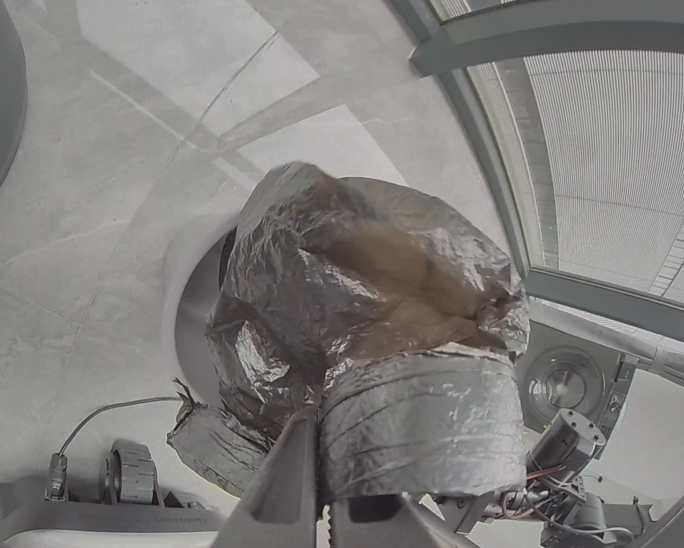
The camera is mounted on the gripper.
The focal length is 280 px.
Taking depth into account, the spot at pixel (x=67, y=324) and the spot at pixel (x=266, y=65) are 0.513 metres apart.
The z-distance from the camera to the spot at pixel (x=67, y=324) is 0.284 metres.
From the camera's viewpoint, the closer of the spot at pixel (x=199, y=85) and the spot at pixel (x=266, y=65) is the spot at pixel (x=199, y=85).
